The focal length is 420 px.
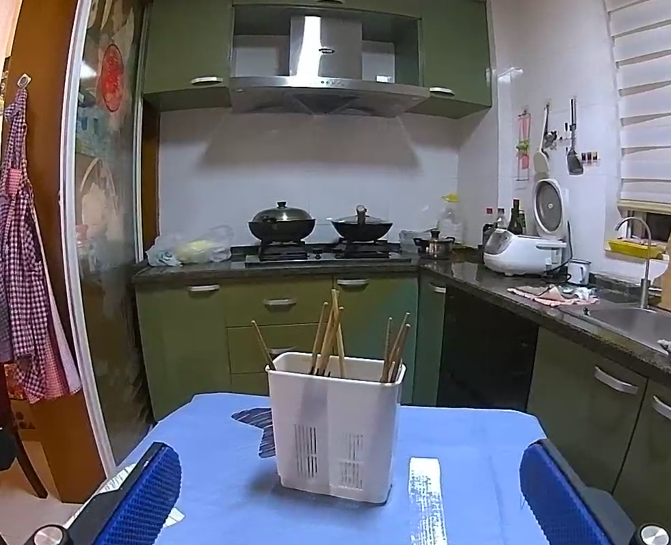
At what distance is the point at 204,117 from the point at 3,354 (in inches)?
63.70

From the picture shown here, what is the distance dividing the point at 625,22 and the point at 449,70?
0.96 meters

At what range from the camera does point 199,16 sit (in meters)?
1.71

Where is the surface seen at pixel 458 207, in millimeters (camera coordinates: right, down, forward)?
(733, -404, 2448)

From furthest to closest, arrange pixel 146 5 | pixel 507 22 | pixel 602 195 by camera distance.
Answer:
pixel 507 22
pixel 146 5
pixel 602 195

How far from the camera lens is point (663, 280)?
1.07 metres

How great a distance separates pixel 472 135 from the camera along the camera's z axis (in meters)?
2.27

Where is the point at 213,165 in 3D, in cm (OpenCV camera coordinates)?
(-66.5, -59.7, 220.1)

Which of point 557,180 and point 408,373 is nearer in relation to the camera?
point 557,180

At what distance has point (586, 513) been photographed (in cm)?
7.0

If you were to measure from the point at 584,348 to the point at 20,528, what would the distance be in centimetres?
195.7

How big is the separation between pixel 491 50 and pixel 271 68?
1.21 metres

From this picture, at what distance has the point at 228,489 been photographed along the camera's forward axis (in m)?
0.46

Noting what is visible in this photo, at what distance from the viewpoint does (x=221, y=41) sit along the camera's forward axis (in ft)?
5.75

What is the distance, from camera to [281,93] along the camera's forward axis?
1879 mm

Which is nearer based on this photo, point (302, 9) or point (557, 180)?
point (557, 180)

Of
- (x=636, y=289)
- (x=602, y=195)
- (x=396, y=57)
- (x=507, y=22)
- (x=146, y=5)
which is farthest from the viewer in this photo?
(x=396, y=57)

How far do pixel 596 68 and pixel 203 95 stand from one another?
1.79m

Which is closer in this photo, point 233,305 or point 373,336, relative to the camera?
point 233,305

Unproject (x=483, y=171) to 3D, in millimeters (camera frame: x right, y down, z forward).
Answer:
(804, -575, 2178)

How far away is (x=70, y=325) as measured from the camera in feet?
3.69

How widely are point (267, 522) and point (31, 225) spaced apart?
118.4cm

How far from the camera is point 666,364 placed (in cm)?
62.1
